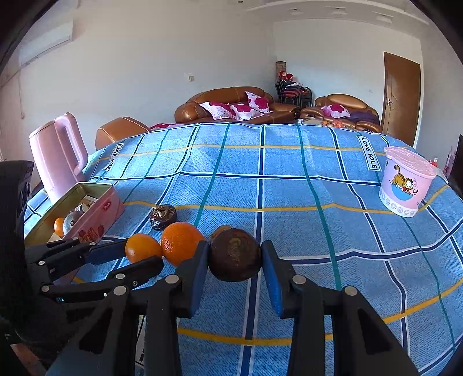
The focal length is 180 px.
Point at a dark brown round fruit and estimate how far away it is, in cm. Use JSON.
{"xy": [235, 254], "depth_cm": 10.8}
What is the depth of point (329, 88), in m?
2.921
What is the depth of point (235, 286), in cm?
14.8
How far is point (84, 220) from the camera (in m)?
0.176
